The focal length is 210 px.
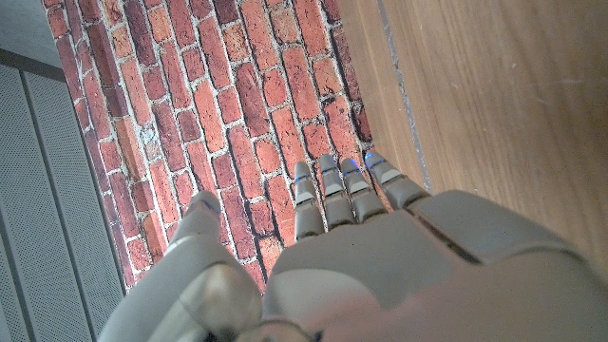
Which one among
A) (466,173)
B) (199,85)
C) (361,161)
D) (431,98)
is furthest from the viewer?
(199,85)

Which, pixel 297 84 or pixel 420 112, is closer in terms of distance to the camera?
pixel 420 112

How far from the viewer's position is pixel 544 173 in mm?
115

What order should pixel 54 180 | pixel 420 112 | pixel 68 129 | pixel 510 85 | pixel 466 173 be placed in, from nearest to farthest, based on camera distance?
pixel 510 85, pixel 466 173, pixel 420 112, pixel 54 180, pixel 68 129

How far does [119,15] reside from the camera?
62.3cm

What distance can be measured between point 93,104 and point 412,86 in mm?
853

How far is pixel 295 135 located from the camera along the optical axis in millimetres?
552

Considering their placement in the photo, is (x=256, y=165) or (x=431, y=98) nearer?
(x=431, y=98)

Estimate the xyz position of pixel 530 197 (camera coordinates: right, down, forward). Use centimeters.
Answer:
(14.0, 1.1, 12.8)

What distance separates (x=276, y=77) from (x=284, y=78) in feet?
0.067

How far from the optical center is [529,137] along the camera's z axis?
0.388 ft

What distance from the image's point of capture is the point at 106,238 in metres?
1.231

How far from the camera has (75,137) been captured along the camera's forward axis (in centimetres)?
121.4

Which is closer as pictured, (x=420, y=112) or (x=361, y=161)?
(x=420, y=112)

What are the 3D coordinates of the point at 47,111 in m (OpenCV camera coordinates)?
(-1.333, -0.315, 1.119)

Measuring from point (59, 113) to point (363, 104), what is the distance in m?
1.625

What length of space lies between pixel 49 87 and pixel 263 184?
4.848 feet

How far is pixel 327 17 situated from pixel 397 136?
378 mm

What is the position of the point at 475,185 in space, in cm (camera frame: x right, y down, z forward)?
(14.7, 0.7, 17.7)

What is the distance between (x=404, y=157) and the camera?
33.0 cm

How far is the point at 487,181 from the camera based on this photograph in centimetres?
16.1

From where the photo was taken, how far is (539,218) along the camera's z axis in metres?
0.125

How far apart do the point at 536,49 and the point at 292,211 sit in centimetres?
49.4
